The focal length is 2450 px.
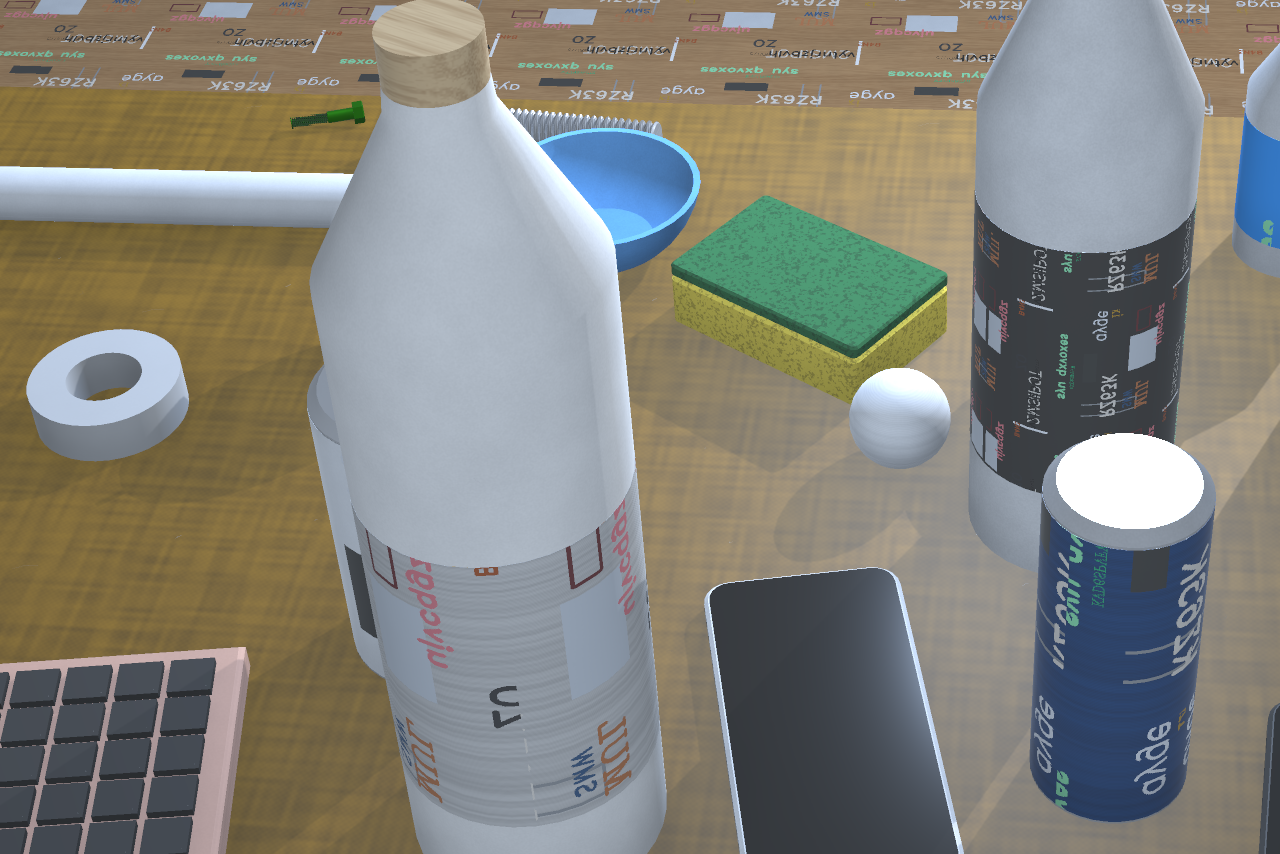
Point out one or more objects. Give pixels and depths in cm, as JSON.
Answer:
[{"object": "can", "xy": [1118, 625], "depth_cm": 76.3}]

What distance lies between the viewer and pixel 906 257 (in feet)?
3.372

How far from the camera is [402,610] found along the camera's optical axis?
2.442 feet

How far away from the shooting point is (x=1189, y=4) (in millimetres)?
2813

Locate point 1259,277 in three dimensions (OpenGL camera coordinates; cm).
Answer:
(26.6, 6.4, -105.2)

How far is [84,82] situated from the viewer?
9.359ft

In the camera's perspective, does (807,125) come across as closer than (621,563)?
No

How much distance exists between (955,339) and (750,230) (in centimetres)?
9.9

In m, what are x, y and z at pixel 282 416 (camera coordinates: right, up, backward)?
(-0.150, 0.004, -1.026)

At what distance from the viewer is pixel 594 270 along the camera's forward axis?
27.04 inches

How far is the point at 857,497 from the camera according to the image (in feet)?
3.157

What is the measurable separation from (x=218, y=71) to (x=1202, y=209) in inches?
76.11

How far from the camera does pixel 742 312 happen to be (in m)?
1.020

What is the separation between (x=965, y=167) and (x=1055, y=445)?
281mm

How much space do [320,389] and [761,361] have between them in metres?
0.247

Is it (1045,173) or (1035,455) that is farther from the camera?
(1035,455)

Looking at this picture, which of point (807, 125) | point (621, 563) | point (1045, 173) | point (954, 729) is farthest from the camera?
point (807, 125)

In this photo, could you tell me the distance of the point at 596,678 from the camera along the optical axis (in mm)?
762
